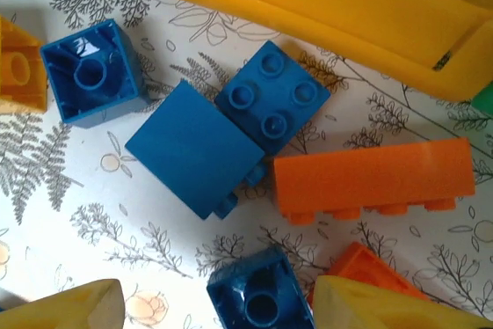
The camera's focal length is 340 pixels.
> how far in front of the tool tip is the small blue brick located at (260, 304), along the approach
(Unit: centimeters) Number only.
2.2
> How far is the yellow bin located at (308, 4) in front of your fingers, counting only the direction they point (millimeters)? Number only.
51
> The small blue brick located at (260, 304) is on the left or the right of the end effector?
right
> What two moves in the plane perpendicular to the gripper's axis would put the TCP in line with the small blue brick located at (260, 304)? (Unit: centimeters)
1.6 right, 2.9 down
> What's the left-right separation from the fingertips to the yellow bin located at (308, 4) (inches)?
1.2 right
